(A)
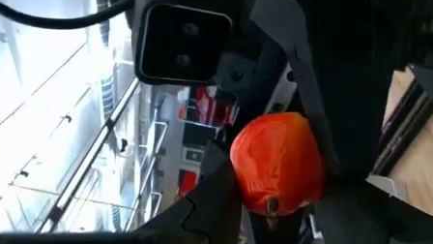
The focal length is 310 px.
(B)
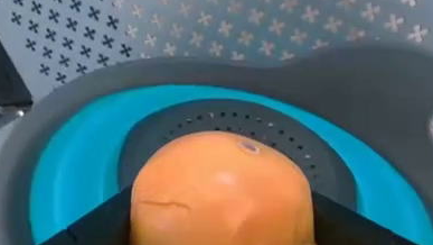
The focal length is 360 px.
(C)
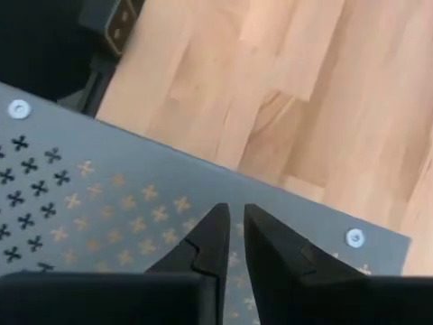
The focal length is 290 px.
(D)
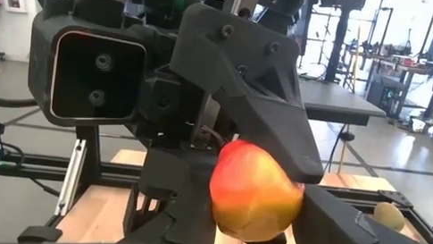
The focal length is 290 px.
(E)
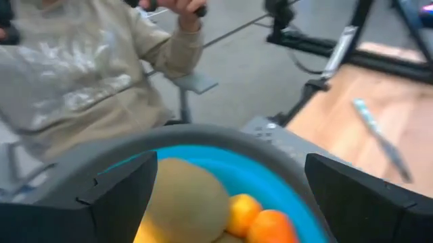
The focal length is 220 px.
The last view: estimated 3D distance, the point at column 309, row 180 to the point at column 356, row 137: 0.44 metres
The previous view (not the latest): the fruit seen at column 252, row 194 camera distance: 0.08 metres
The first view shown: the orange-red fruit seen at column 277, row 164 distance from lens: 0.08 metres
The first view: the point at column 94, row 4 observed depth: 3.99 metres
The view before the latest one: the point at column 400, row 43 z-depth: 4.48 metres
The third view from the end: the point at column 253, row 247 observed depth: 0.09 metres
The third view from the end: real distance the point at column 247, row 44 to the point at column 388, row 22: 0.16 metres
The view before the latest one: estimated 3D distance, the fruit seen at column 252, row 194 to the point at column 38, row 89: 0.11 metres
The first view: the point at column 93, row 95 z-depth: 4.71 metres
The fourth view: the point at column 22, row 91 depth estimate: 3.97 metres
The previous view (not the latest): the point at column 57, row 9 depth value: 0.14 metres
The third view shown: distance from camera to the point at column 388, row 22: 0.32 metres
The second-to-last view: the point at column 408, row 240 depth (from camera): 0.06 metres
